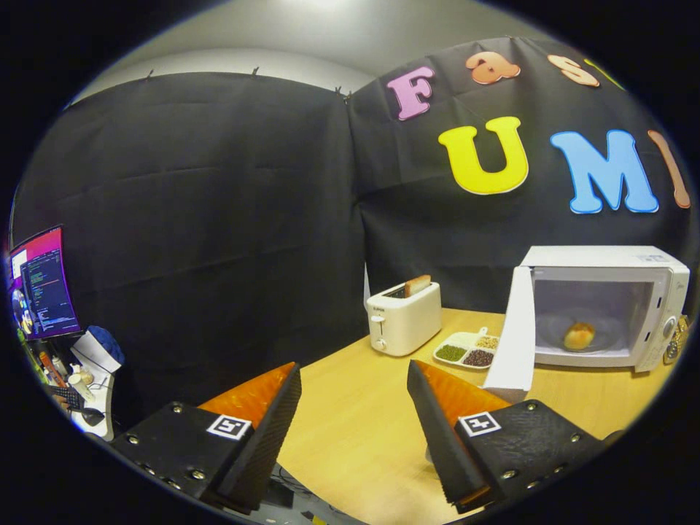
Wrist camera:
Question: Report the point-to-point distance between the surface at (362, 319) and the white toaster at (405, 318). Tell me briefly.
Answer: 56.7 centimeters or so.

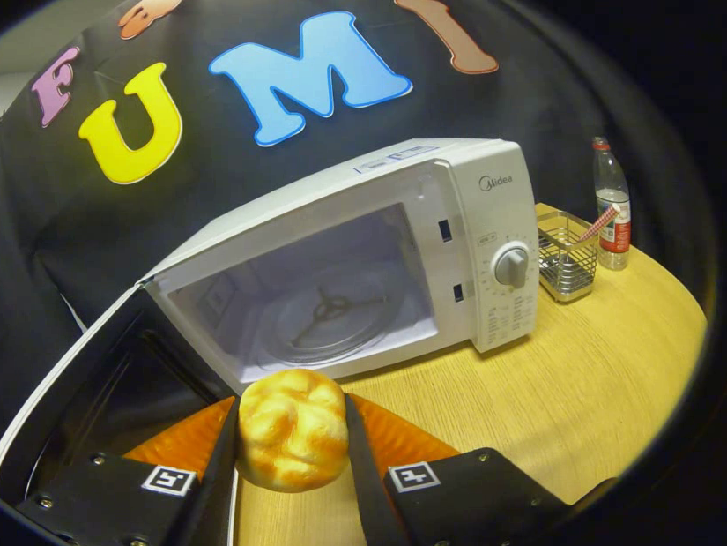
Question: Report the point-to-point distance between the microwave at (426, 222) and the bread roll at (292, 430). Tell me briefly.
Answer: 21.0 centimeters or so.

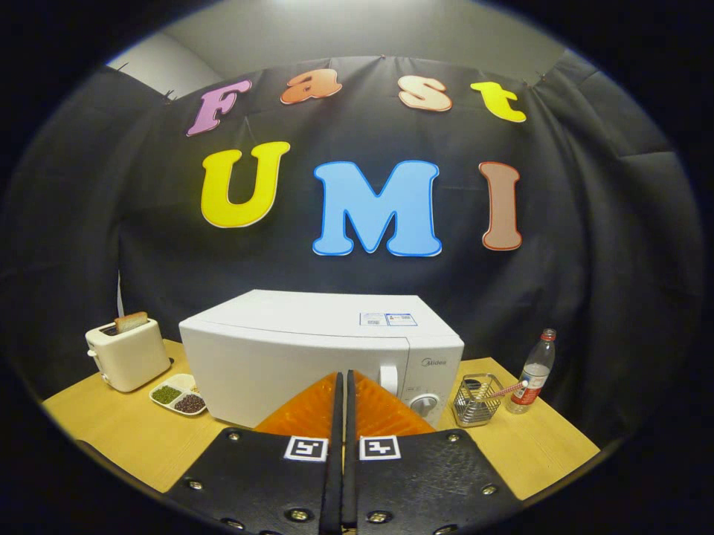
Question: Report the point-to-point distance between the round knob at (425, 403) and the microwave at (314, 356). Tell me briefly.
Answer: 16.4 centimeters or so.

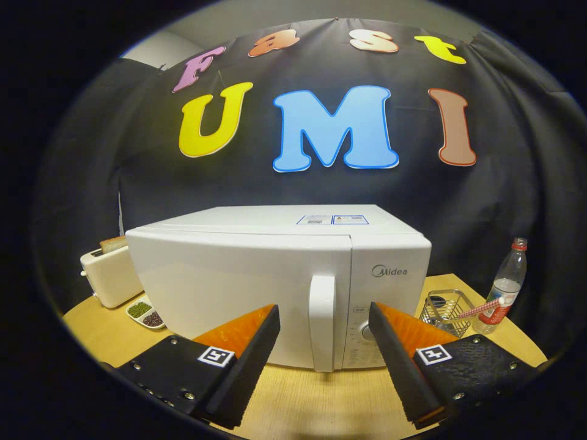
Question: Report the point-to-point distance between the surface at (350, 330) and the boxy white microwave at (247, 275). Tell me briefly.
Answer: 11.8 centimeters or so.

